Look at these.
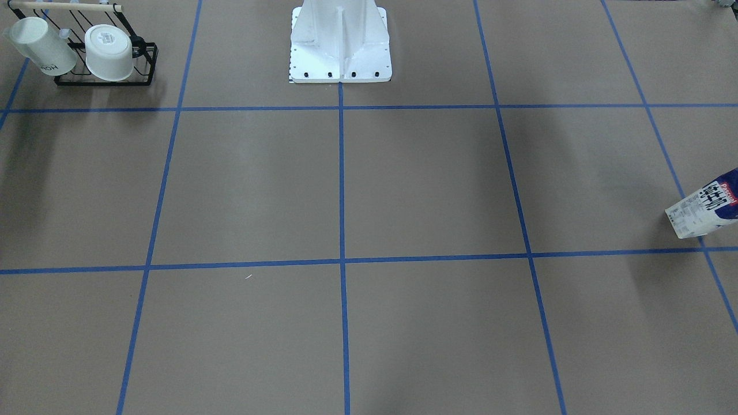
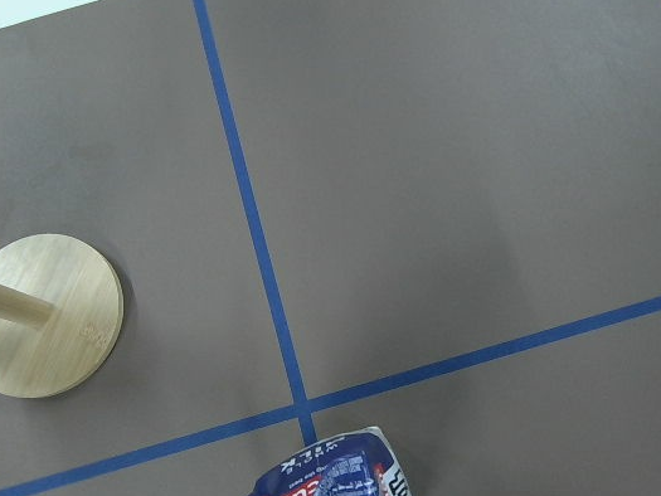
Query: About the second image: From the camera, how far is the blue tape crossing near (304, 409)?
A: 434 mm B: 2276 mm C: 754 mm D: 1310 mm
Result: A
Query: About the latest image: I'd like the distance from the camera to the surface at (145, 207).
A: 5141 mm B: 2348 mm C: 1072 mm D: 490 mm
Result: D
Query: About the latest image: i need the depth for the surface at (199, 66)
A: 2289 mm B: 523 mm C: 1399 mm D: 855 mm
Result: B
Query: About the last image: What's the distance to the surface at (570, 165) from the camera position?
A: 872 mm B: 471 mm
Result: B
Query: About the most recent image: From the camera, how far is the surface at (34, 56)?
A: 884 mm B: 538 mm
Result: B
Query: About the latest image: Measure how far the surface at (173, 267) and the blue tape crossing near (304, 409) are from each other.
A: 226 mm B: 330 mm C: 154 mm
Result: C
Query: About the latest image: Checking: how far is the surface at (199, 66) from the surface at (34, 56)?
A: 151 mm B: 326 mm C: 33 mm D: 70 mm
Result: A
